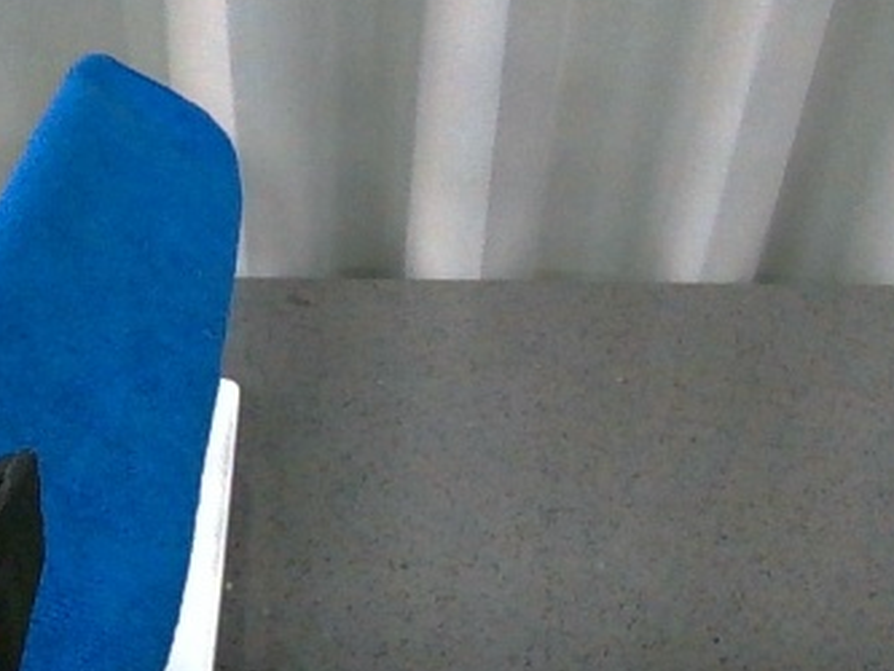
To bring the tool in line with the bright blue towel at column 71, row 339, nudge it left.
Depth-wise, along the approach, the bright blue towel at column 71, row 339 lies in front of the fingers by 16.1 centimetres.
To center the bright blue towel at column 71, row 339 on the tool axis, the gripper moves 8.9 centimetres to the left and 8.8 centimetres down.
